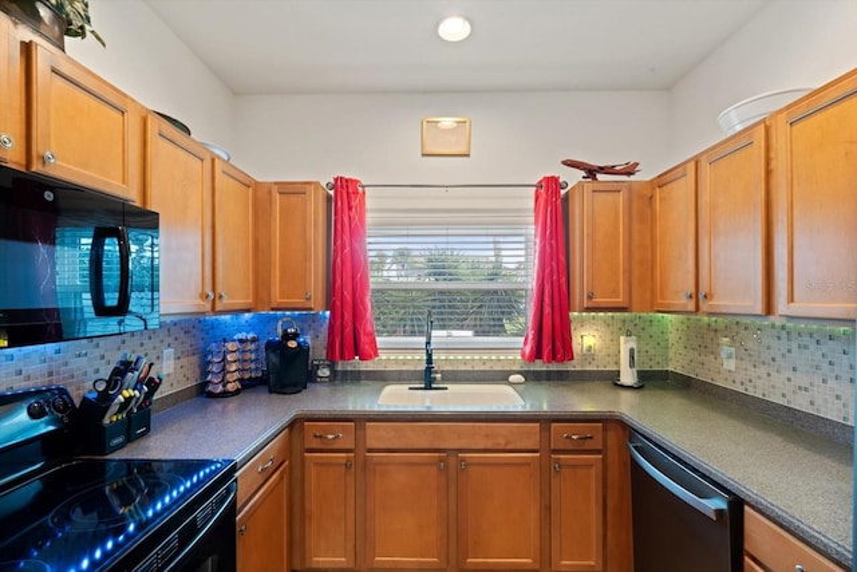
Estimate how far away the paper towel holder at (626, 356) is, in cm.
229.3
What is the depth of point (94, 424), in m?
1.338
